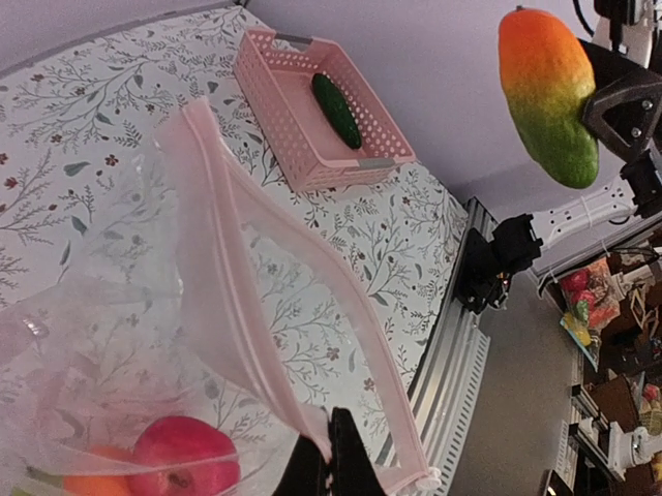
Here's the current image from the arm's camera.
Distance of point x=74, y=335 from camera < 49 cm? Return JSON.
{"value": true}
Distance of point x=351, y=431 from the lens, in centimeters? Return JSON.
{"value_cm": 7.8}
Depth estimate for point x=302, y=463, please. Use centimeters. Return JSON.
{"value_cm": 6.5}
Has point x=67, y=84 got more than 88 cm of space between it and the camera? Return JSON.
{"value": false}
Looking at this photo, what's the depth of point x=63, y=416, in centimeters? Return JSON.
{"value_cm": 20.7}
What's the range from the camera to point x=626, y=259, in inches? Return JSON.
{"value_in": 41.1}
